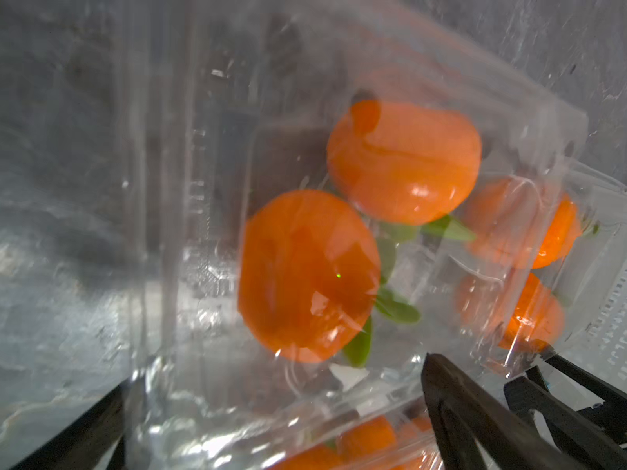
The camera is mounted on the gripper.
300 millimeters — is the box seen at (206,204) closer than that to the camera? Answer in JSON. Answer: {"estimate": true}
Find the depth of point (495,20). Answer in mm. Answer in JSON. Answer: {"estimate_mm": 172}
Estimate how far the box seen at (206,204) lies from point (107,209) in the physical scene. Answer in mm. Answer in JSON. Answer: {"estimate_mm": 37}
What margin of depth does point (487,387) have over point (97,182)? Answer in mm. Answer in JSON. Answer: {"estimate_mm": 241}
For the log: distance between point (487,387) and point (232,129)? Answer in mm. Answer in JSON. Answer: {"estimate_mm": 391}
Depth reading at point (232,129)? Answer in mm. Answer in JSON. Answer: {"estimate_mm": 112}
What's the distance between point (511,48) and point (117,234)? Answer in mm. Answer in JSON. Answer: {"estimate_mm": 265}
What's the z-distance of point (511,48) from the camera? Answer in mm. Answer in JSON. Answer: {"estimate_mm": 189}
